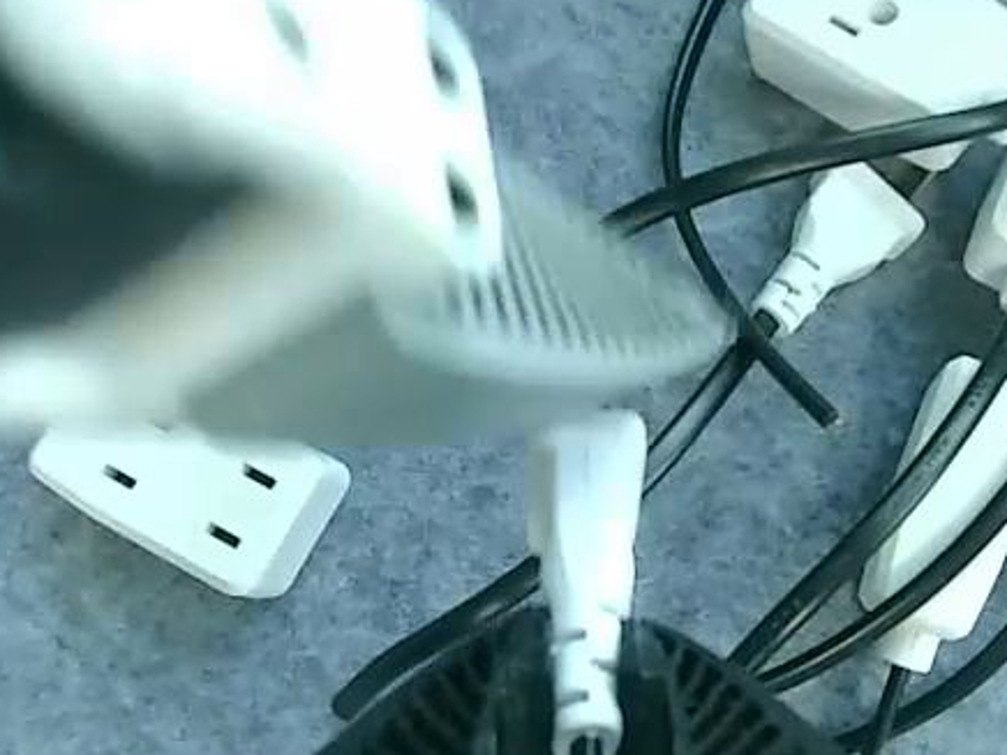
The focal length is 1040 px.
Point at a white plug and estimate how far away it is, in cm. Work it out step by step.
Position in the image: (236, 516)
Edges: (112, 432), (315, 547)
Size in the image = sqrt((315 - 112)^2 + (547 - 432)^2) = 233 px
True size ≈ 4.2 cm
Depth = focal length * true size / size in the image = 1040 * 4.2 / 233 = 18.7 cm
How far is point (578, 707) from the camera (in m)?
0.115
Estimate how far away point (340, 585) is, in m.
0.208
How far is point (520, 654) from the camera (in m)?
0.117
